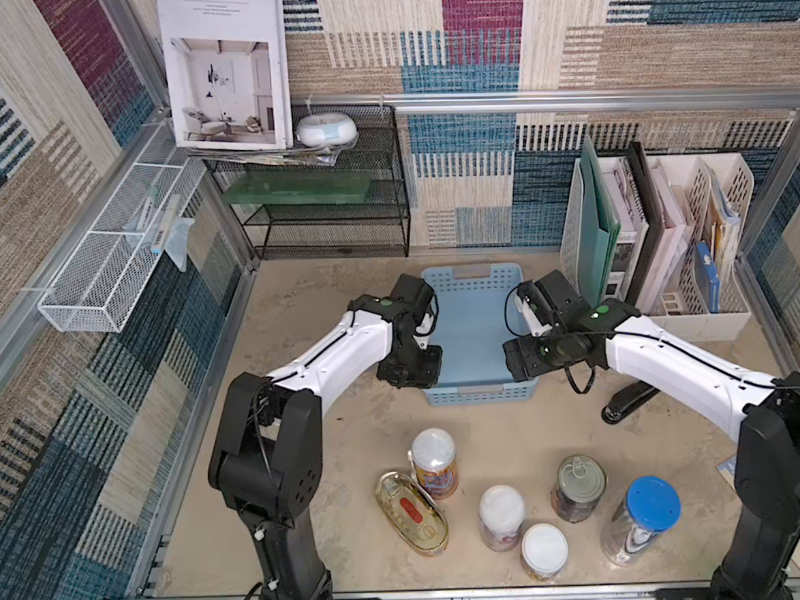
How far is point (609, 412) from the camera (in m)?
0.95
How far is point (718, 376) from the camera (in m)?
0.53
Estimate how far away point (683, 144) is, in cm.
106.6
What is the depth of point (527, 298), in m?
0.73
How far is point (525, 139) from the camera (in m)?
1.05
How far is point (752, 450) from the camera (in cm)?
47.4
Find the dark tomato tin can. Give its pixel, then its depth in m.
(581, 482), 0.784 m
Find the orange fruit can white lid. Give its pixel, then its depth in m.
(545, 546), 0.759 m
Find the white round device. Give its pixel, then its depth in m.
(317, 129), 0.884 m
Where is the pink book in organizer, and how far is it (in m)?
(665, 275), 0.993 m
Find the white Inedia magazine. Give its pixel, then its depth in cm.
(229, 70), 79.4 cm
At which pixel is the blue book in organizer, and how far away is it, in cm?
(703, 250), 97.6 cm
